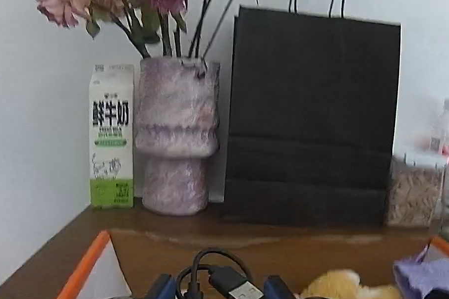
Hey, how wide's the purple vase (millimetres)? -> 126
For this image, determine the depth of the purple vase. Give it in millimetres. -> 526
Report the longest visible dimension of the purple vase. Give it in millimetres. -> 239
What's the depth to the milk carton (millimetres)? -> 547
